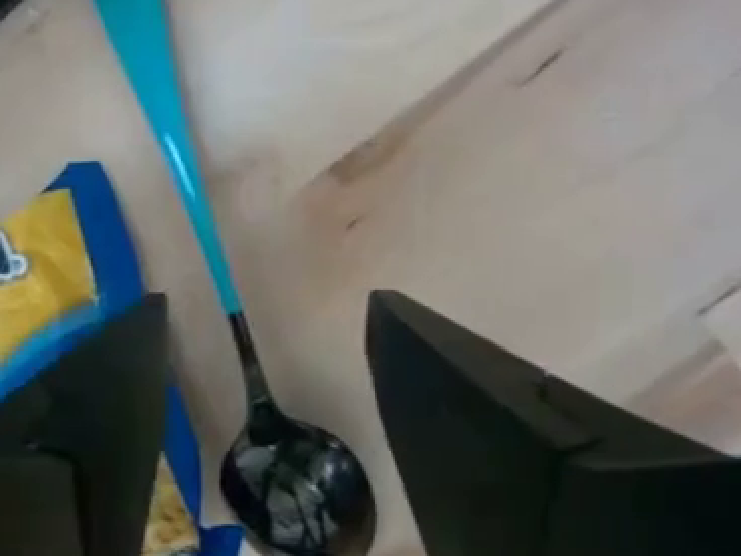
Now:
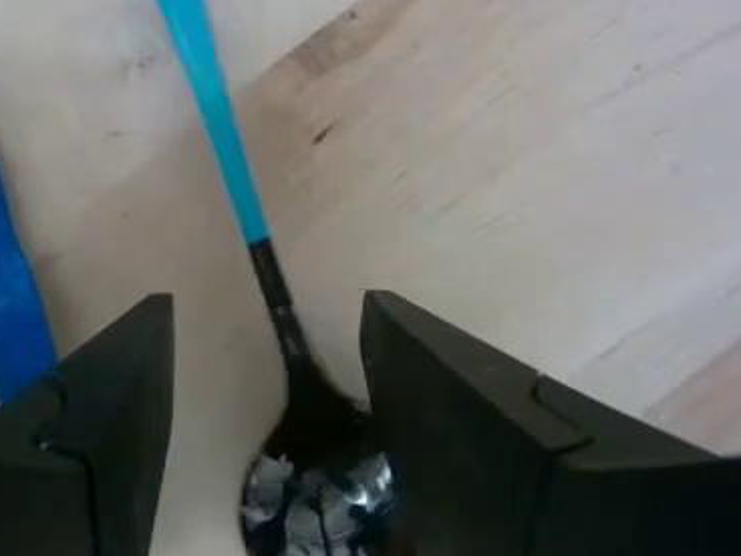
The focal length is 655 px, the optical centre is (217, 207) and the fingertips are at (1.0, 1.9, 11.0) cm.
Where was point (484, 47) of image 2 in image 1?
[467, 163]
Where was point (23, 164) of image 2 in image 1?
[150, 243]
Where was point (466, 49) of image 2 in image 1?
[453, 164]
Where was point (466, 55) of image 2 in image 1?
[453, 169]
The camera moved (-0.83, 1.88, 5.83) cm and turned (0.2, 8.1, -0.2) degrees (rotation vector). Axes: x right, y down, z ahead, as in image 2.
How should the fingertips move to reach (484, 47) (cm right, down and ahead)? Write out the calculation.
In image 1: (467, 163)
Lens distortion: small
With the camera's turn undone = (467, 163) rotated by (-0.2, -8.1, 0.2) degrees = (366, 168)
Shift in y = 168 - 47 = 121 px
Pixels from centre = 168 - 207 = -39 px
Depth = (focal length × move down - pixels from centre × move ahead) / shift = (655 × 1.88 - (-39) × 5.83) / 121 = (1231.4 - (-227.37)) / 121 = 1458.77 / 121 = 12.1 cm
Right of the camera = (x - centre x) × depth / focal length = (484 - 217) × 12.1 / 655 = 4.9 cm
Down from the camera = (y - centre y) × depth / focal length = (47 - 207) × 12.1 / 655 = -3.0 cm
Offset = (right, down, depth) - fingertips = (4.9, -3.0, 12.1) - (1.0, 1.9, 11.0) = (3.9, -4.9, 1.1) cm
Would the fingertips close on that exact spot? no
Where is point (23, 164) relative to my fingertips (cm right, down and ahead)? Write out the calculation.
In image 1: (150, 243)
Lens distortion: small
With the camera's turn undone = (150, 243) rotated by (-0.2, -8.1, 0.2) degrees = (54, 246)
Shift in y = 246 - 164 = 82 px
Pixels from centre = 246 - 207 = 39 px
Depth = (focal length × move down - pixels from centre × move ahead) / shift = (655 × 1.88 - 39 × 5.83) / 82 = (1231.4 - 227.37) / 82 = 1004.03 / 82 = 12.2 cm
Right of the camera = (x - centre x) × depth / focal length = (23 - 217) × 12.2 / 655 = -3.6 cm
Down from the camera = (y - centre y) × depth / focal length = (164 - 207) × 12.2 / 655 = -0.8 cm
Offset = (right, down, depth) - fingertips = (-3.6, -0.8, 12.2) - (1.0, 1.9, 11.0) = (-4.6, -2.7, 1.2) cm
Would the fingertips close on that exact spot? no
